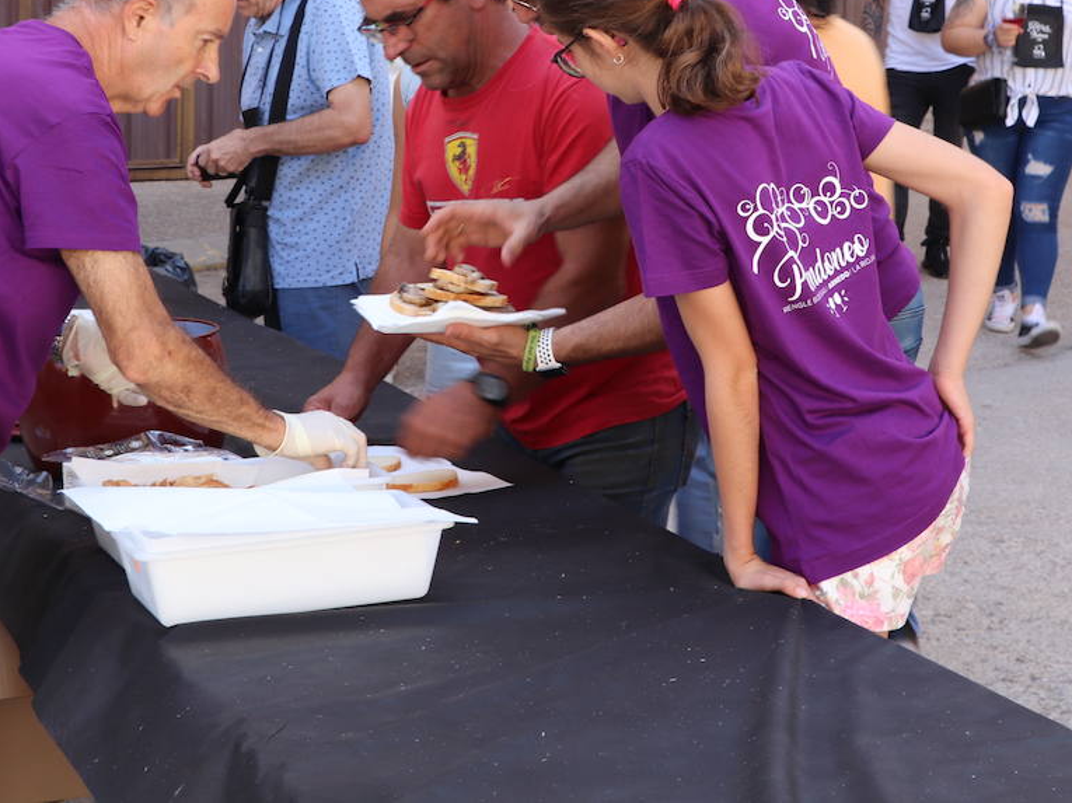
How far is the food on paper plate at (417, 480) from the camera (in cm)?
298.0
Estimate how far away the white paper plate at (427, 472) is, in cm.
304.1
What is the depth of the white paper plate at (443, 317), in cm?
283.8
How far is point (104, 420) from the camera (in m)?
3.152
